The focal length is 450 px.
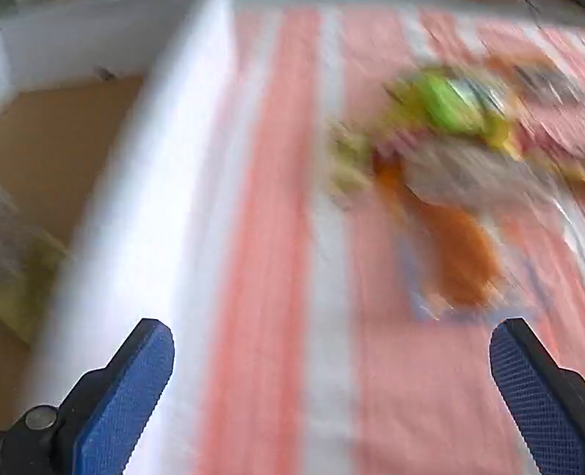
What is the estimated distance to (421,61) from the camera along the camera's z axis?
0.470 metres

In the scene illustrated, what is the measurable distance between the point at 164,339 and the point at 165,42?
410 millimetres

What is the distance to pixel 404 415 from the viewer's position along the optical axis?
218mm

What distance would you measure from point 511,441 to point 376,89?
1.131 ft

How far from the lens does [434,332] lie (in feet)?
0.817

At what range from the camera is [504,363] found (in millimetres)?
99

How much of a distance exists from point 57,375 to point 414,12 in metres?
0.633

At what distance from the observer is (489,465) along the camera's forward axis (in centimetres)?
19.3

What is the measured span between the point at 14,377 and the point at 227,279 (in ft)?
0.498

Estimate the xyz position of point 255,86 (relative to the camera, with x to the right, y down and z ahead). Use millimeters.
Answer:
(-40, -153, 443)

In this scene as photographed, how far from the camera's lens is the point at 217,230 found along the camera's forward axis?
0.314 m

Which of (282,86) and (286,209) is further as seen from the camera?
(282,86)

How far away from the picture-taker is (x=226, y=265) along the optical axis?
293 mm

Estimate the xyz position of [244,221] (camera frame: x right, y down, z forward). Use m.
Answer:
(-0.034, -0.011, 0.317)

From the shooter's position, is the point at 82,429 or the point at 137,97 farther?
the point at 137,97

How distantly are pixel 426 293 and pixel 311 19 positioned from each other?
44.8 cm

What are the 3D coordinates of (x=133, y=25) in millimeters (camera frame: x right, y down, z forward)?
(-173, -220, 421)

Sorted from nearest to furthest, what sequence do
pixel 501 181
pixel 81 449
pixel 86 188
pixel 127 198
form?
pixel 81 449, pixel 127 198, pixel 501 181, pixel 86 188

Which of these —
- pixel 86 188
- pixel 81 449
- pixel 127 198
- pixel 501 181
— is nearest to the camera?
pixel 81 449

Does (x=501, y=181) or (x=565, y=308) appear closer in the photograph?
(x=565, y=308)

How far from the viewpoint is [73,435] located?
0.225 feet

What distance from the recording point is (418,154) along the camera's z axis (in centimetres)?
31.7

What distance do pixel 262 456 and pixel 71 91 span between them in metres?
0.440
